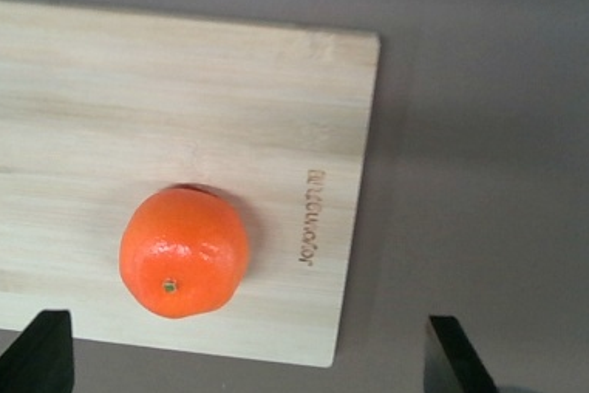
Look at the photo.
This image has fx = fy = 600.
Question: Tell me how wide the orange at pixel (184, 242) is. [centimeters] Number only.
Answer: 7.2

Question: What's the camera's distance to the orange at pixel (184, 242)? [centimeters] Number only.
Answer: 33.1

